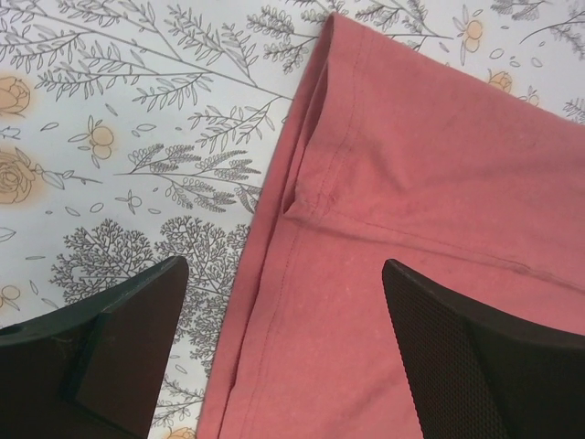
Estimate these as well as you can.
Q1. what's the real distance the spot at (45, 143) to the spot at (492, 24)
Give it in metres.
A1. Estimated: 0.260 metres.

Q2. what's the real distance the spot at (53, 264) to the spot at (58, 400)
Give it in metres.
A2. Estimated: 0.147 metres.

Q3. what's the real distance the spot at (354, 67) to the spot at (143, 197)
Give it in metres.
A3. Estimated: 0.134 metres.

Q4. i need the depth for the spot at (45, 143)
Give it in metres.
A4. Close to 0.177 metres.

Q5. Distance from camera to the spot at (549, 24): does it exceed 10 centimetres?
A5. Yes.

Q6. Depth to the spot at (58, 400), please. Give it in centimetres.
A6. About 6.8 centimetres from the camera.

